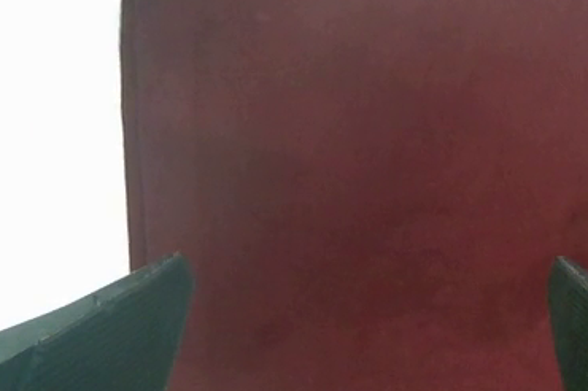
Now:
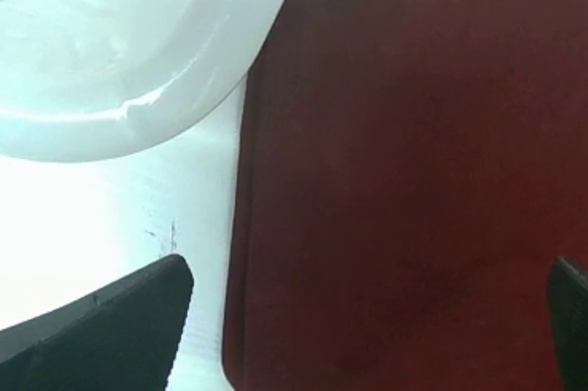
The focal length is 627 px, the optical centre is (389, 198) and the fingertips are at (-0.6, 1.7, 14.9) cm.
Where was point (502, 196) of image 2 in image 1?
[404, 151]
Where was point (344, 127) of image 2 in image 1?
[228, 97]
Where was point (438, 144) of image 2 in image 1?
[330, 106]
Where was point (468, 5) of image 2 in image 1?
out of view
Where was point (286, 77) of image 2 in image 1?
[159, 49]
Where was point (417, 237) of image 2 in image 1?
[320, 201]
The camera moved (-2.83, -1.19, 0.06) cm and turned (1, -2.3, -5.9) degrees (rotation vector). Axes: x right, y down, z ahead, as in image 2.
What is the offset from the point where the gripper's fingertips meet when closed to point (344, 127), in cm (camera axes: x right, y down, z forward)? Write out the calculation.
Same point in image 1: (228, 97)
Lens distortion: small
With the camera's turn undone = (228, 97) rotated by (-1, 2.3, 5.9) degrees = (265, 95)
Shift in x = 265 - 344 = -79 px
Pixels from centre = 265 - 389 = -124 px
Depth = (focal length * move right - pixels from centre * move ahead) / shift = (627 * (-2.83) - (-124) * 0.06) / (-79) = (-1774.41 - (-7.44)) / (-79) = -1766.97 / (-79) = 22.4 cm
Right of the camera = (x - centre x) * depth / focal length = (344 - 389) * 22.4 / 627 = -1.6 cm
Down from the camera = (y - centre y) * depth / focal length = (127 - 198) * 22.4 / 627 = -2.5 cm
Offset = (right, down, depth) - fingertips = (-1.6, -2.5, 22.4) - (-0.6, 1.7, 14.9) = (-1.0, -4.2, 7.5) cm
Between the fingers? no
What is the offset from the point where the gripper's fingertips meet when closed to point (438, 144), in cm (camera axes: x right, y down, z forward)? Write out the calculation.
Same point in image 1: (330, 106)
Lens distortion: small
With the camera's turn undone = (330, 106) rotated by (-1, 2.3, 5.9) degrees = (365, 113)
Shift in x = 365 - 438 = -73 px
Pixels from centre = 365 - 389 = -24 px
Depth = (focal length * move right - pixels from centre * move ahead) / shift = (627 * (-2.83) - (-24) * 0.06) / (-73) = (-1774.41 - (-1.44)) / (-73) = -1772.97 / (-73) = 24.3 cm
Right of the camera = (x - centre x) * depth / focal length = (438 - 389) * 24.3 / 627 = 1.9 cm
Down from the camera = (y - centre y) * depth / focal length = (144 - 198) * 24.3 / 627 = -2.1 cm
Offset = (right, down, depth) - fingertips = (1.9, -2.1, 24.3) - (-0.6, 1.7, 14.9) = (2.5, -3.8, 9.4) cm
Between the fingers? no
